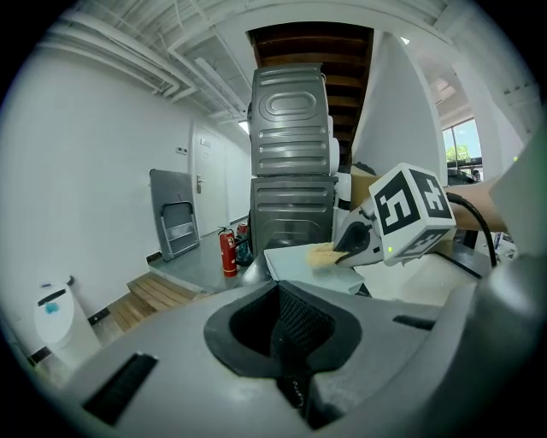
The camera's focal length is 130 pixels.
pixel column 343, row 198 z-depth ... 1.28 m
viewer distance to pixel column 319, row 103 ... 0.61 m
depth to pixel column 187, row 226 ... 1.63 m
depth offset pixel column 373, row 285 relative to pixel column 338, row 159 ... -0.44 m
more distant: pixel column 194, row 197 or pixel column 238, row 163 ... Pixel column 238, row 163
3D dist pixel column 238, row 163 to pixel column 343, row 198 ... 3.01 m
